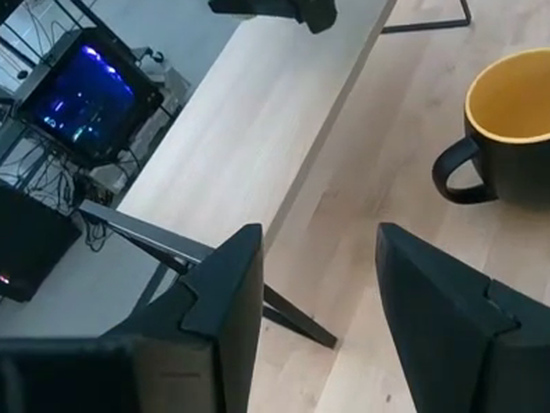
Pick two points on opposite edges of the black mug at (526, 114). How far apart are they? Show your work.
Real span ≈ 11.9 cm
Endpoints: (526, 50), (526, 207)
Apparent span = 207 - 50 = 157 px
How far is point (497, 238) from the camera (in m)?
0.379
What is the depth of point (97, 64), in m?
2.257
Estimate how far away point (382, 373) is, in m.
0.367
